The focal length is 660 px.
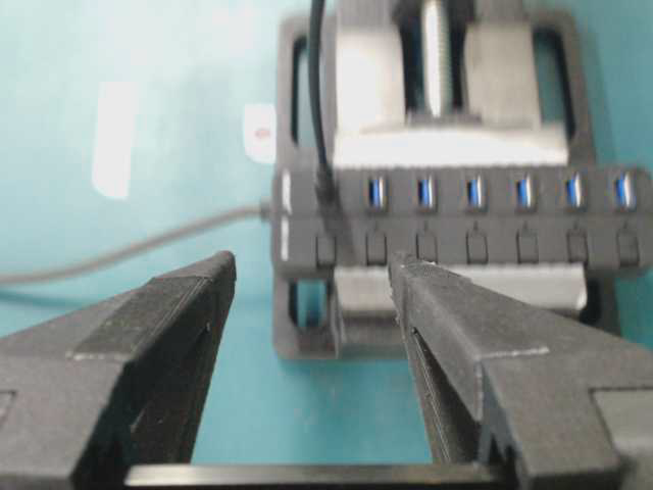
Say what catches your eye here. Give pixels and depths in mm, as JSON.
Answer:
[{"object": "plug", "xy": [324, 195], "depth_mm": 275}]

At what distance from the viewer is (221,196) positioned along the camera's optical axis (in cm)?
34.3

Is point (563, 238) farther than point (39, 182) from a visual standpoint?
No

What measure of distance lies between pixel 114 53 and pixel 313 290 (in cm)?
17.7

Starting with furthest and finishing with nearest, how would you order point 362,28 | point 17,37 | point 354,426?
point 17,37 > point 362,28 > point 354,426

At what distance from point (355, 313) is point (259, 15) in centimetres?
19.7

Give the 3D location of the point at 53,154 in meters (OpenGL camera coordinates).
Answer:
(-0.143, 0.053, -0.353)

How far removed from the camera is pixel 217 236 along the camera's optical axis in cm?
33.7

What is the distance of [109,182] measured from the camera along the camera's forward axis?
1.141 ft

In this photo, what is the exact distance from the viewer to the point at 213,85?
363mm

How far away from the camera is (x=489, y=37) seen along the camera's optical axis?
33.3 cm

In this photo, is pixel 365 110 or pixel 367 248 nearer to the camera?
pixel 367 248

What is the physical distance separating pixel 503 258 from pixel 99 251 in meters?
0.199

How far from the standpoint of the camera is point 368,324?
272mm

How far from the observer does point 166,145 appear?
0.353 m

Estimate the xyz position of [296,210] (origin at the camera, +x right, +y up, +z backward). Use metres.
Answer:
(-0.011, 0.018, -0.278)

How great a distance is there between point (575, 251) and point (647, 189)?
0.043 m

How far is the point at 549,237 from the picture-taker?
27.2 cm
